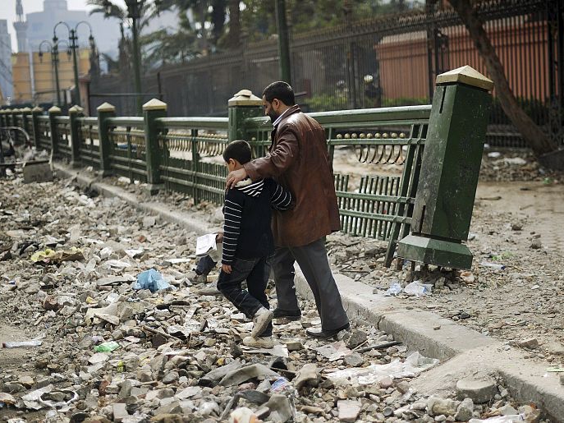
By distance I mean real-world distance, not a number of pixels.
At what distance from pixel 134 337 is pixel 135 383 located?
111 cm

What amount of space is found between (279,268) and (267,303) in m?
0.28

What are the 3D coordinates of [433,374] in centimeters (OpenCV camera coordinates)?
(83, 90, 438)

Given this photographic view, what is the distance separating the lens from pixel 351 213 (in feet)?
23.0

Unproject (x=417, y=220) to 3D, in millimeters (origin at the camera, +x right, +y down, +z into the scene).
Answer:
(1025, 68, 6004)

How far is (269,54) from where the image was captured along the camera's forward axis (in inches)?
944

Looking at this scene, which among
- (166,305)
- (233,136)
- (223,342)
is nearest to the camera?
(223,342)

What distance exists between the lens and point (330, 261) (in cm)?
705

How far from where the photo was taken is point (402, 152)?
6.53 m

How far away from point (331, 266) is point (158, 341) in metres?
1.97

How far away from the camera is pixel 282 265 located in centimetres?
563

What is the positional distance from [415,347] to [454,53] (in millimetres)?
14635

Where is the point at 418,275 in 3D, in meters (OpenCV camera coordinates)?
(1.04, 0.49, 6.08)

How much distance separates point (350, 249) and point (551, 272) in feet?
5.72

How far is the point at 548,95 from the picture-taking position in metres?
15.3

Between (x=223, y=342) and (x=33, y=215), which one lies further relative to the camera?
(x=33, y=215)

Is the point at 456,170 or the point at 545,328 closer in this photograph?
the point at 545,328

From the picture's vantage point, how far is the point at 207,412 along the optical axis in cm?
407

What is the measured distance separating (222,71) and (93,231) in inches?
690

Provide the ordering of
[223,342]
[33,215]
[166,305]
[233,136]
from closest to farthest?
1. [223,342]
2. [166,305]
3. [233,136]
4. [33,215]

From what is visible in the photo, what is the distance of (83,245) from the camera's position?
30.4 feet

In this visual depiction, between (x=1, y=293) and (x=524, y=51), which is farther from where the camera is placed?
(x=524, y=51)

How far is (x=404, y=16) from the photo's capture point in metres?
17.8
